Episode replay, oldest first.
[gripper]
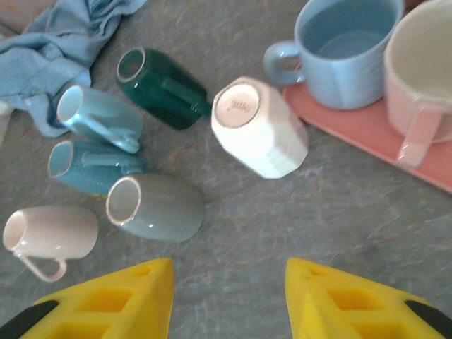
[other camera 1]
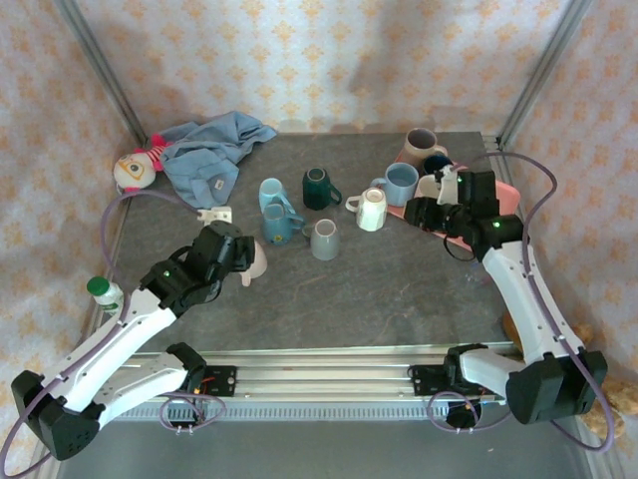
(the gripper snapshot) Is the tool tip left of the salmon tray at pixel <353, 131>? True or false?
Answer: True.
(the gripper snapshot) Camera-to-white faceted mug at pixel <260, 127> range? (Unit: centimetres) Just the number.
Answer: 23.9
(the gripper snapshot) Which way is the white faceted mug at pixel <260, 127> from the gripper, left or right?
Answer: right
